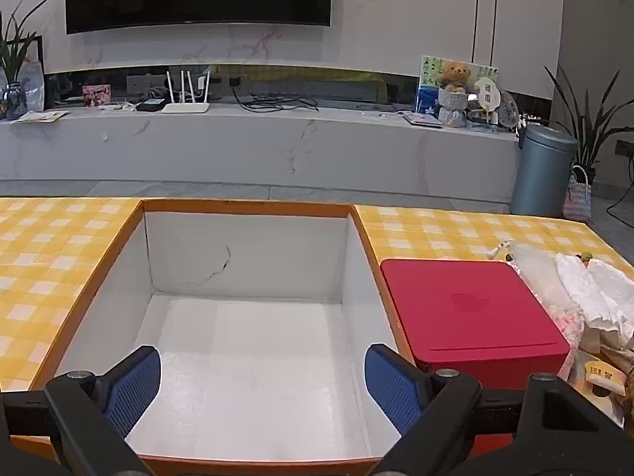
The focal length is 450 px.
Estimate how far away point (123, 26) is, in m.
1.750
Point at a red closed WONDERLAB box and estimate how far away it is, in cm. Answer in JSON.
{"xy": [469, 314], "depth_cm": 27.2}
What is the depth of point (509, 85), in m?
1.821
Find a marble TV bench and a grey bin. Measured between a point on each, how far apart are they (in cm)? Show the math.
Marble TV bench: at (213, 147), depth ≈ 184.5 cm
Grey bin: at (543, 174), depth ≈ 155.6 cm
Offset across the image ≈ 137.2 cm
Depth offset = 184.5 - 155.6 = 28.9 cm
Straight-line distance = sqrt(offset across the image^2 + depth offset^2) = sqrt(137.2^2 + 28.9^2) = 140.2 cm
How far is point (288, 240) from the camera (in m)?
0.446
